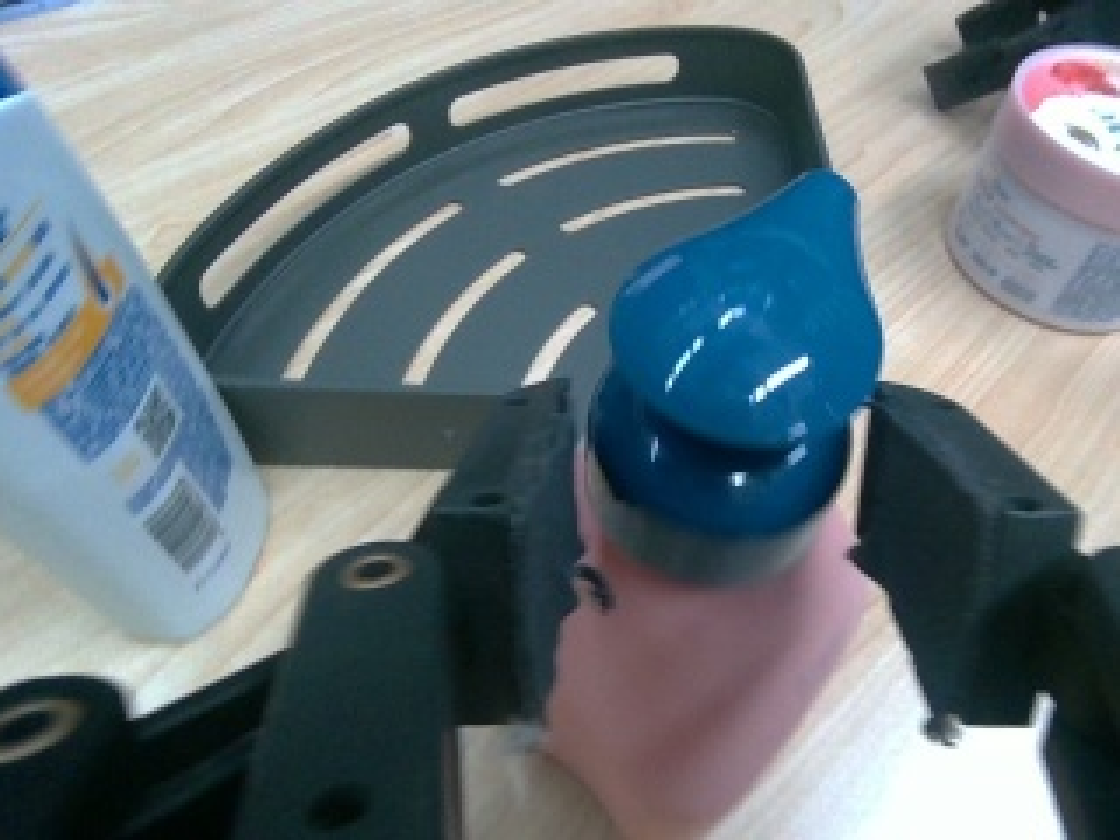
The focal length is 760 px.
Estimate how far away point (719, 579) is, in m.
0.115
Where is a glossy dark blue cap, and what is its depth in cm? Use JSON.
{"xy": [747, 376], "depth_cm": 8.9}
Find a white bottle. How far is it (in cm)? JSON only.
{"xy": [57, 386], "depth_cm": 14.1}
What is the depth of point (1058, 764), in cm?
7.0
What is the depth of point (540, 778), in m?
0.195
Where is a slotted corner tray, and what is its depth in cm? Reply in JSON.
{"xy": [348, 432], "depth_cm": 23.1}
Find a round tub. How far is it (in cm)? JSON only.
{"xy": [1111, 183], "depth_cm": 26.0}
